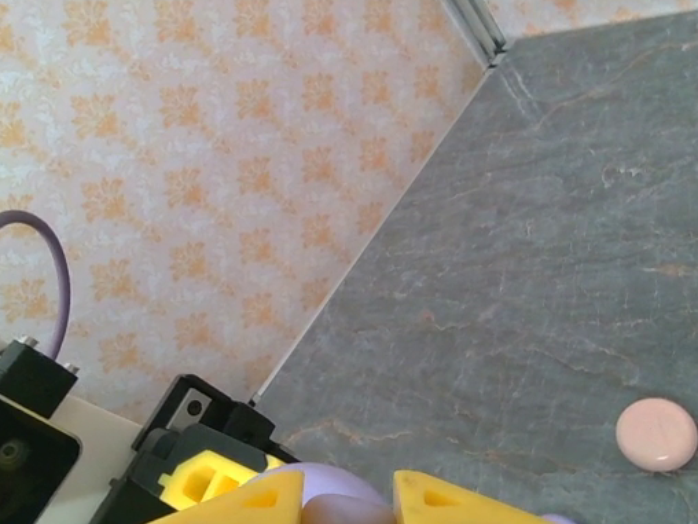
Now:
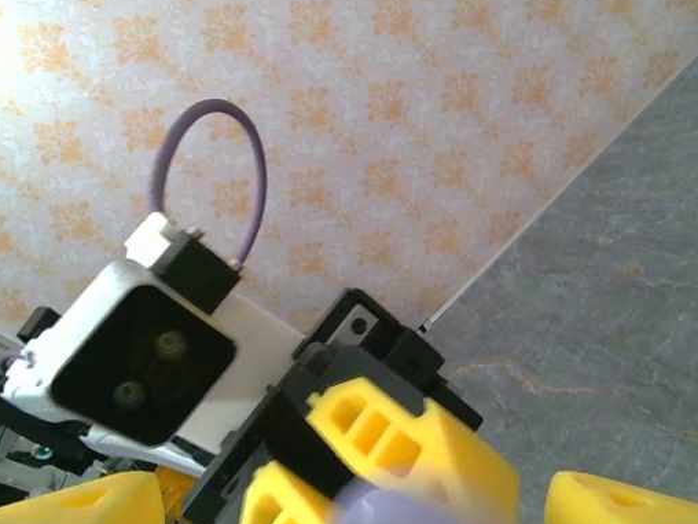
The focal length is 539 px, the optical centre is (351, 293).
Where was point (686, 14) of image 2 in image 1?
[432, 102]
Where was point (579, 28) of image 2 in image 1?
[350, 115]
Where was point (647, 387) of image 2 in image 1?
[452, 419]
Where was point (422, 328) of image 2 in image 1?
[251, 402]
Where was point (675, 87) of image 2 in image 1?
[434, 160]
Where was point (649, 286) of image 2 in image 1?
[440, 331]
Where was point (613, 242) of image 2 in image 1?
[407, 296]
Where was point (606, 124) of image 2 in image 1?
[387, 193]
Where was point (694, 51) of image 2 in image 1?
[444, 130]
